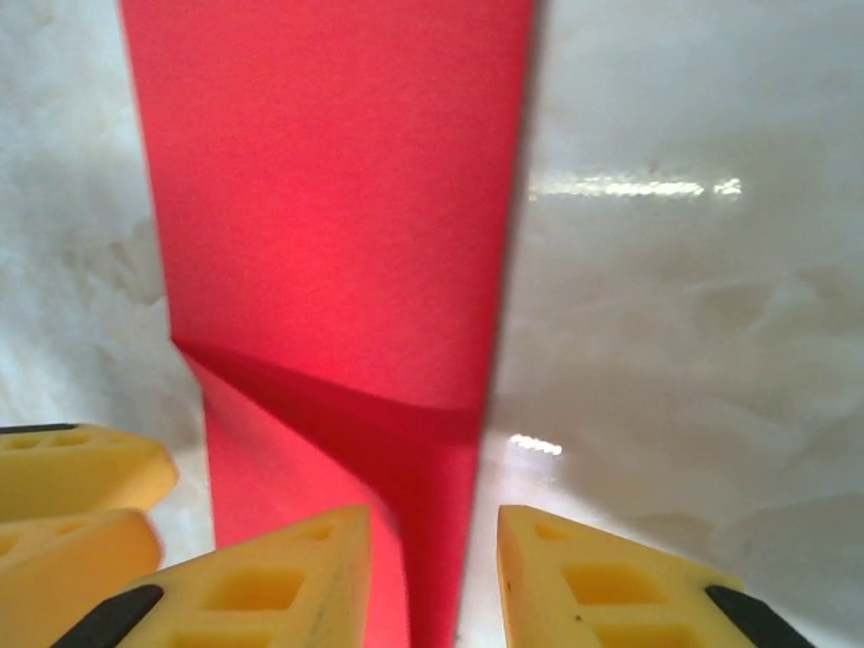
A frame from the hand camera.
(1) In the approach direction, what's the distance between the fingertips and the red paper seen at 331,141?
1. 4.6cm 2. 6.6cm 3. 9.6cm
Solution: 1
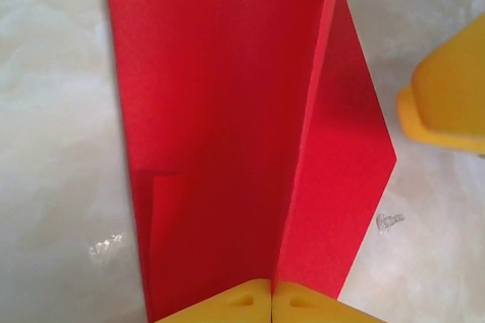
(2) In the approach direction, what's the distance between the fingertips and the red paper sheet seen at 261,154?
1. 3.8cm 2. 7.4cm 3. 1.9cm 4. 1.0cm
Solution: 1
